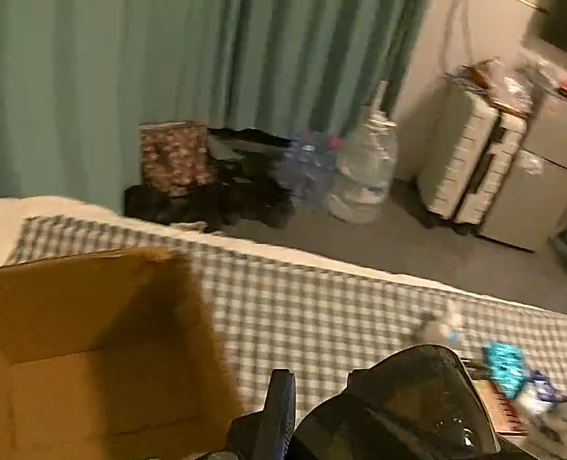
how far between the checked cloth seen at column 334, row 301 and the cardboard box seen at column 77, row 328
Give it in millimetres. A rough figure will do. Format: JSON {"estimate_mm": 307}
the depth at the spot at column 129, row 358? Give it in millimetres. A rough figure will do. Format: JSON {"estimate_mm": 402}
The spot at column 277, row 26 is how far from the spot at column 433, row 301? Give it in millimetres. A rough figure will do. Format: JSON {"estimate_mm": 1674}
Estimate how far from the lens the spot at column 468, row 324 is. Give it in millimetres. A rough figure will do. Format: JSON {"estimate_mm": 523}
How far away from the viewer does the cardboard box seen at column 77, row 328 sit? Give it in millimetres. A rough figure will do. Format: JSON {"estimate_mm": 366}
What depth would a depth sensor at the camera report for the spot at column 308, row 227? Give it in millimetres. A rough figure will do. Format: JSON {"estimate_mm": 1627}
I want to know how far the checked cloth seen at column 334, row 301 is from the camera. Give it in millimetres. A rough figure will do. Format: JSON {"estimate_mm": 515}
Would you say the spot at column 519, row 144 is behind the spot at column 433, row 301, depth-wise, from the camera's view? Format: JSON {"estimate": true}
